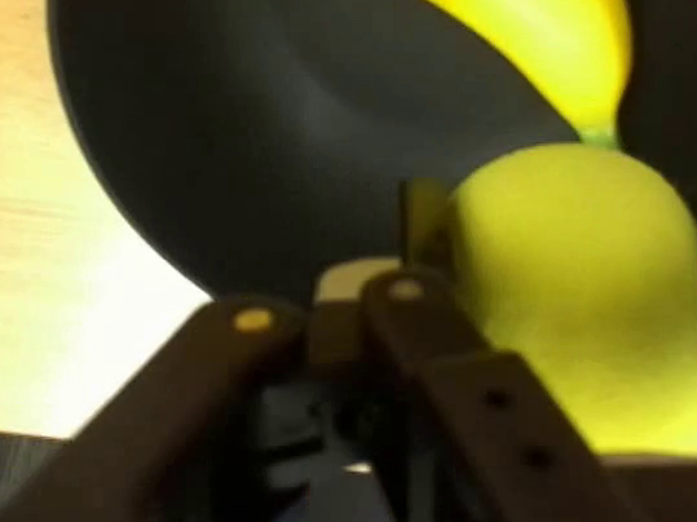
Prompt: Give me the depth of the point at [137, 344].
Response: ~371mm

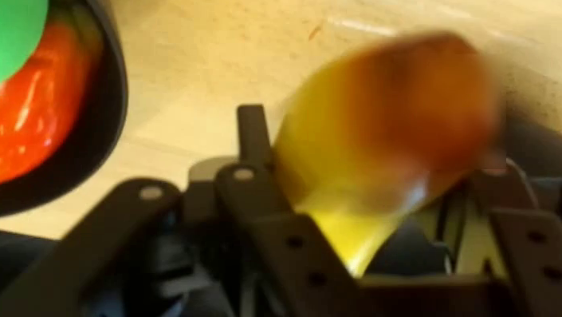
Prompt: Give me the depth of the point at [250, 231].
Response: ~99mm

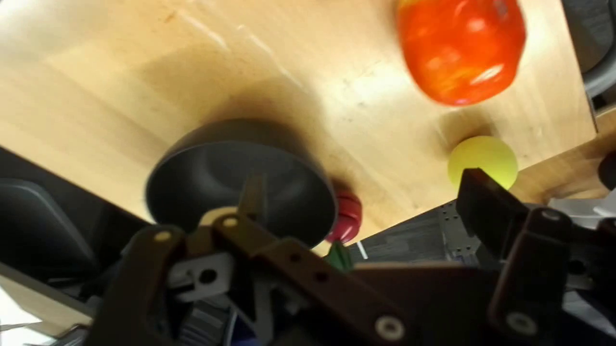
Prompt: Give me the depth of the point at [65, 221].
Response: ~1104mm

